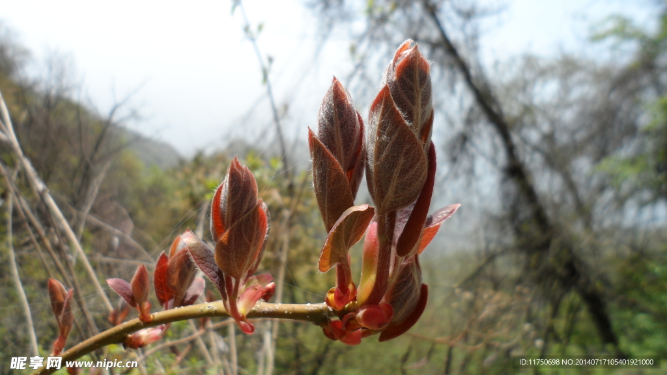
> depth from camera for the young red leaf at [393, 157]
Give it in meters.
0.088 m
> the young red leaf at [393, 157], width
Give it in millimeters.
12 mm
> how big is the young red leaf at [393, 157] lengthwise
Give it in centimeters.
2.5 cm
